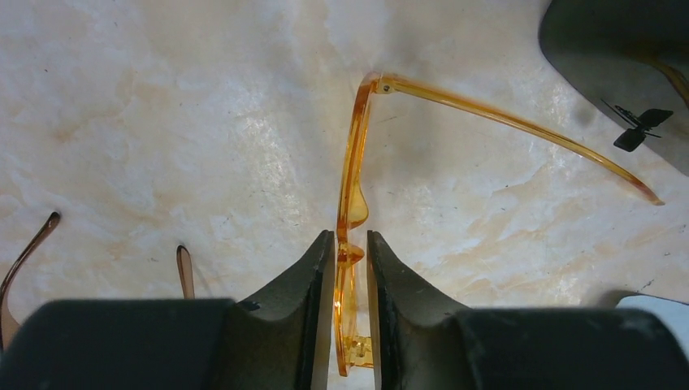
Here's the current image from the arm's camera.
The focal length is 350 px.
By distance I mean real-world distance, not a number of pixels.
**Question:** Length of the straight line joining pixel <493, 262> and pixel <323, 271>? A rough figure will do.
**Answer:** roughly 124 millimetres

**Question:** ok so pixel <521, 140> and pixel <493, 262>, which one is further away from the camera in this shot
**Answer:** pixel <493, 262>

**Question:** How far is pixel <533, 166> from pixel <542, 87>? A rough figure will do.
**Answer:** roughly 36 millimetres

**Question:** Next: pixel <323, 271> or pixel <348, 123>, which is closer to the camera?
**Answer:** pixel <323, 271>

